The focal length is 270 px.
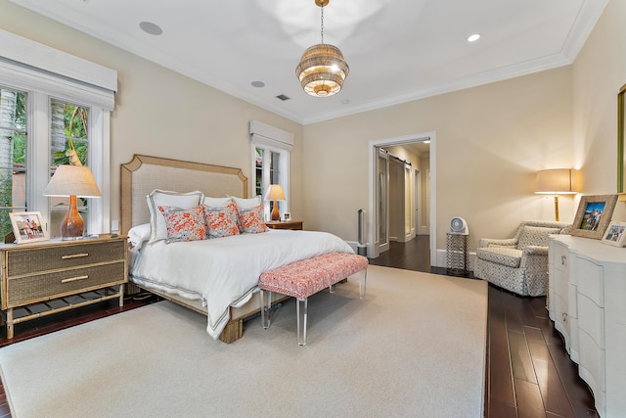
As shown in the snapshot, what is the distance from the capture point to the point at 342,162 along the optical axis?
558cm

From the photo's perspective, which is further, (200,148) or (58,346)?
(200,148)

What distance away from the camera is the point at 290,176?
5.72 metres

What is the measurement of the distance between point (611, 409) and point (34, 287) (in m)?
3.83

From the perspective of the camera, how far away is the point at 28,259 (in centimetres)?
217

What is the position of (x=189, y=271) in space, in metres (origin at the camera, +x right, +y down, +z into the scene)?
(-1.06, 0.54, 2.28)

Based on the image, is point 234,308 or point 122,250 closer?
point 234,308

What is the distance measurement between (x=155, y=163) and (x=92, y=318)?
1.88m

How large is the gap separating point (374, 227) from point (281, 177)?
2.21m

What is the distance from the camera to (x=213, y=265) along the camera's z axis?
210cm

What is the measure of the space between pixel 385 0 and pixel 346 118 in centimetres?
298

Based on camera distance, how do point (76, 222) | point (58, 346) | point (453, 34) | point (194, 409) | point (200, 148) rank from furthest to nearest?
point (200, 148)
point (453, 34)
point (76, 222)
point (58, 346)
point (194, 409)

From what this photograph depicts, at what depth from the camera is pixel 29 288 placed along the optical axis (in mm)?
2176

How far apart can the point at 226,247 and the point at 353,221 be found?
349 centimetres

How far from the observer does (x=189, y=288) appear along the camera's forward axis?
7.41 ft

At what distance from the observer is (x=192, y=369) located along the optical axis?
171cm

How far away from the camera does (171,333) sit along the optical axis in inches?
86.1

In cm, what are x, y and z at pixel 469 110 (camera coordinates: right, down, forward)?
(248, -157, 423)

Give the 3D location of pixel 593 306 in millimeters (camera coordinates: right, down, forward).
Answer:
(1481, 517, 1409)

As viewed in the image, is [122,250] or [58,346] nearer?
[58,346]

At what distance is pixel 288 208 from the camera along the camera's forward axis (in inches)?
225

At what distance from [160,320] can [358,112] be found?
187 inches

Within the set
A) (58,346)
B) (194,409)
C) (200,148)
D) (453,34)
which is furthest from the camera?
(200,148)
